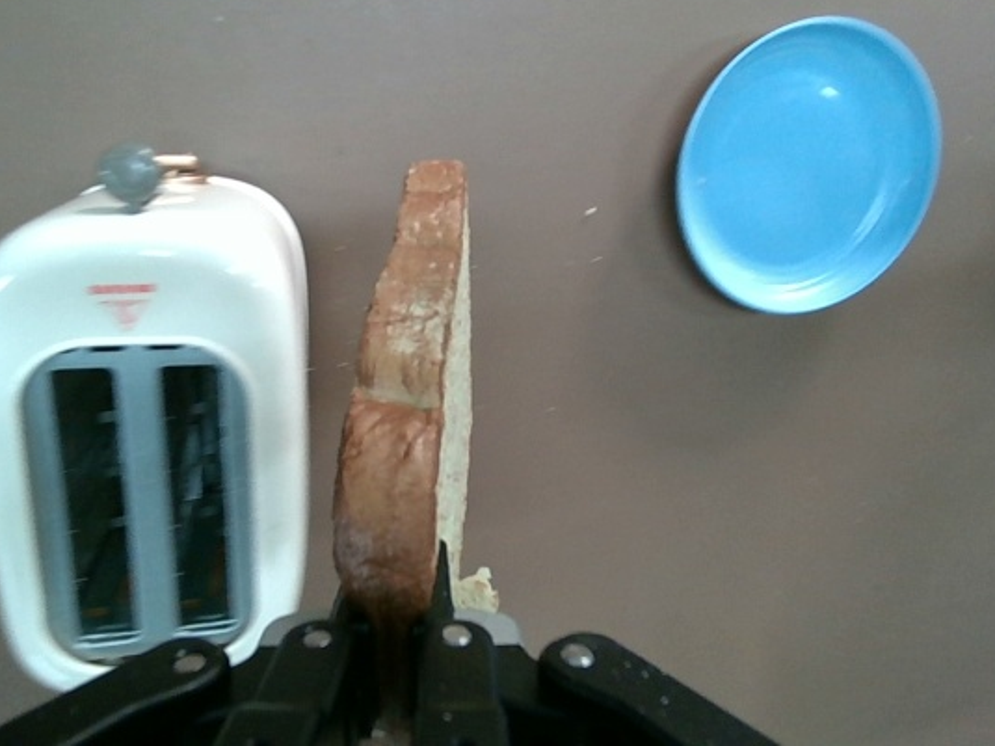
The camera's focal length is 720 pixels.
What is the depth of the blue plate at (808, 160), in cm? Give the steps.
True span: about 20.1 cm
Edge pixels: (739, 304), (877, 28)
Span in the image = sqrt((877 - 739)^2 + (304 - 28)^2) = 309 px
Depth = focal length * true span / span in the image = 720 * 20.1 / 309 = 46.8 cm
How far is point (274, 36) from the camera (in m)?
0.414
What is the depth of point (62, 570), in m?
0.304
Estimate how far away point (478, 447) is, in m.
0.511
